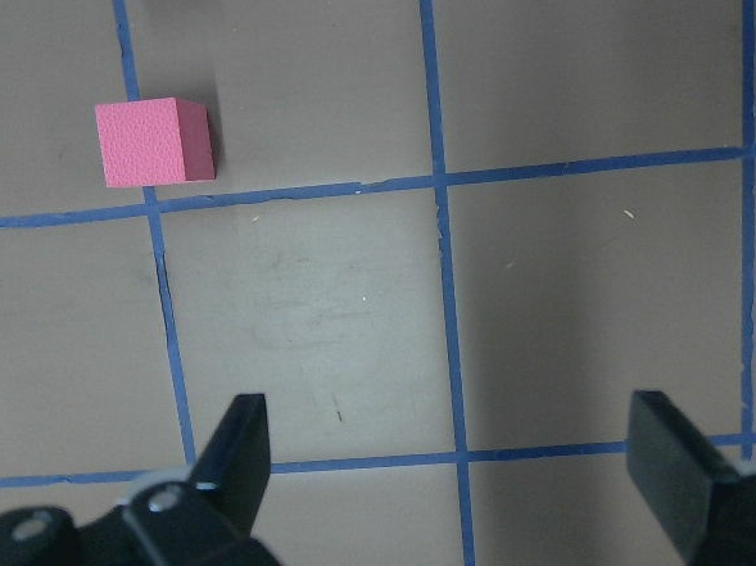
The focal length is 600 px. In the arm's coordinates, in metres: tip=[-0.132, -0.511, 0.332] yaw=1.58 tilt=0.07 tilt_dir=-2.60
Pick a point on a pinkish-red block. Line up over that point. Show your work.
Pinkish-red block: pixel (155, 143)
Where the gripper would land: (442, 242)
Error right in the image ≈ -0.206 m
Error up in the image ≈ 0.081 m
Image right, in the arm's axes = (cos(yaw), sin(yaw)) = (cos(1.58), sin(1.58)) = (-0.009, 1.000)
Image up, in the arm's axes = (-sin(yaw), cos(yaw)) = (-1.000, -0.009)
Move = error right * image right + error up * image up = -0.206 * (-0.009, 1.000) + 0.081 * (-1.000, -0.009) = (-0.079, -0.207) m
Target = tip + move = (-0.132, -0.511) + (-0.079, -0.207) = (-0.211, -0.718) m
Length of the move = sqrt((-0.079)^2 + (-0.207)^2) = 0.222 m
Already lined up (within 0.02 m)? 0.222 >= 0.02, so no
